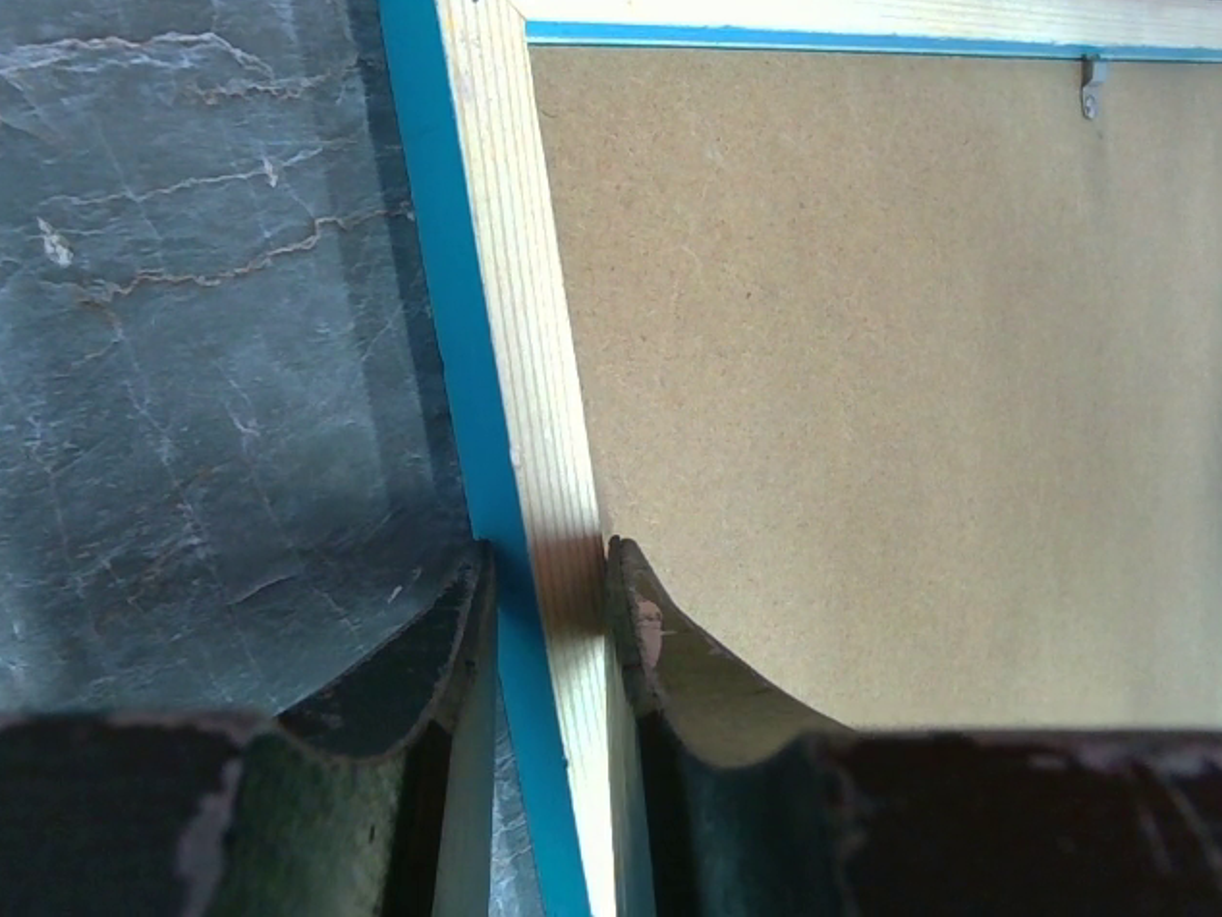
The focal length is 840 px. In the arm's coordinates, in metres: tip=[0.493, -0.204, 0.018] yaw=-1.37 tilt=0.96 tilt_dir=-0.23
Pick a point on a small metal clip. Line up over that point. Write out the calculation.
Small metal clip: pixel (1093, 62)
Spot straight below the gripper: (530, 554)
Offset right in the image ≈ 0.174 m
Offset up in the image ≈ 0.125 m
Image right, in the arm's axes = (cos(yaw), sin(yaw)) = (cos(-1.37), sin(-1.37)) = (0.199, -0.980)
Image up, in the arm's axes = (-sin(yaw), cos(yaw)) = (0.980, 0.199)
Move = offset right × image right + offset up × image up = 0.174 × (0.199, -0.980) + 0.125 × (0.980, 0.199) = (0.157, -0.146) m
Target = tip + move = (0.493, -0.204) + (0.157, -0.146) = (0.650, -0.350) m
Distance to move = √(0.157² + (-0.146)²) = 0.214 m
Lined up before the move (within 0.02 m)? 0.214 ≥ 0.02, so no
